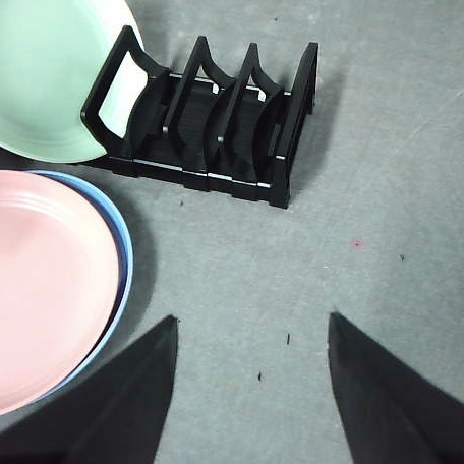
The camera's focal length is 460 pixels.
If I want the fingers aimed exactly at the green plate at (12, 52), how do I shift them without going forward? Left: 7.9 inches; up: 2.5 inches.
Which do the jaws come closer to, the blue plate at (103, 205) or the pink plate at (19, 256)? The blue plate.
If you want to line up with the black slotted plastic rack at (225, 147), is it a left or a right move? Left.
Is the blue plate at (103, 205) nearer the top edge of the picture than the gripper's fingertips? Yes.
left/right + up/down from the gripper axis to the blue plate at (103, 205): Left: 4.9 inches; down: 2.2 inches.
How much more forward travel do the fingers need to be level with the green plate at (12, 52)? 12.1 inches.
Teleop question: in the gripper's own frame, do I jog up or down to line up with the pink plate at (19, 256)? Down.
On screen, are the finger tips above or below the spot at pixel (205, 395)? Above.
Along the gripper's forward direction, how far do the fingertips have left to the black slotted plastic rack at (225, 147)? 9.7 inches.
